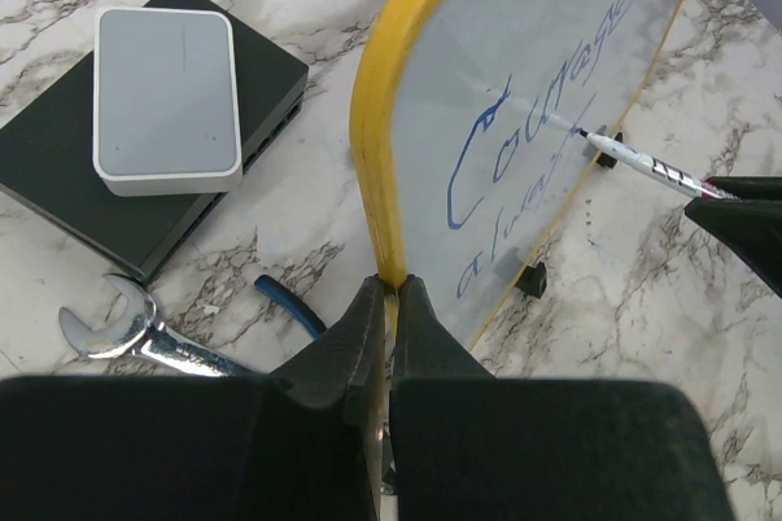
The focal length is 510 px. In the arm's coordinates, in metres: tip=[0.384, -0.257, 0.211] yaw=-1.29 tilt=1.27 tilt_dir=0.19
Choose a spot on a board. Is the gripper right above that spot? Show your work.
Board: at (534, 14)
Spot straight below the gripper: (396, 289)
Gap right in the image ≈ 0.021 m
Gap up in the image ≈ 0.058 m
Image right, in the arm's axes = (cos(yaw), sin(yaw)) = (cos(-1.29), sin(-1.29)) = (0.277, -0.961)
Image up, in the arm's axes = (-sin(yaw), cos(yaw)) = (0.961, 0.277)
Move = gap right × image right + gap up × image up = 0.021 × (0.277, -0.961) + 0.058 × (0.961, 0.277) = (0.062, -0.004) m
Target = tip + move = (0.384, -0.257) + (0.062, -0.004) = (0.446, -0.261) m
Distance to move = √(0.062² + (-0.004)²) = 0.062 m
Lined up (within 0.02 m)? 0.062 ≥ 0.02, so no
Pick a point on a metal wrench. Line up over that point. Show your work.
Metal wrench: at (139, 335)
Spot straight below the gripper: (396, 289)
Gap right in the image ≈ -0.106 m
Gap up in the image ≈ 0.011 m, ignoring height (the point only appears below the landing spot because of the viewpoint)
Image right, in the arm's axes = (cos(yaw), sin(yaw)) = (cos(-1.29), sin(-1.29)) = (0.277, -0.961)
Image up, in the arm's axes = (-sin(yaw), cos(yaw)) = (0.961, 0.277)
Move = gap right × image right + gap up × image up = -0.106 × (0.277, -0.961) + 0.011 × (0.961, 0.277) = (-0.019, 0.105) m
Target = tip + move = (0.384, -0.257) + (-0.019, 0.105) = (0.365, -0.152) m
Distance to move = √((-0.019)² + 0.105²) = 0.107 m
Lined up to begin with (within 0.02 m)? 0.107 ≥ 0.02, so no
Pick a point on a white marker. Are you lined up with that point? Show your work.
White marker: at (658, 170)
Spot straight below the gripper: (396, 289)
Gap right in the image ≈ 0.151 m
Gap up in the image ≈ 0.088 m
Image right, in the arm's axes = (cos(yaw), sin(yaw)) = (cos(-1.29), sin(-1.29)) = (0.277, -0.961)
Image up, in the arm's axes = (-sin(yaw), cos(yaw)) = (0.961, 0.277)
Move = gap right × image right + gap up × image up = 0.151 × (0.277, -0.961) + 0.088 × (0.961, 0.277) = (0.126, -0.121) m
Target = tip + move = (0.384, -0.257) + (0.126, -0.121) = (0.510, -0.378) m
Distance to move = √(0.126² + (-0.121)²) = 0.175 m
Lined up (within 0.02 m)? 0.175 ≥ 0.02, so no
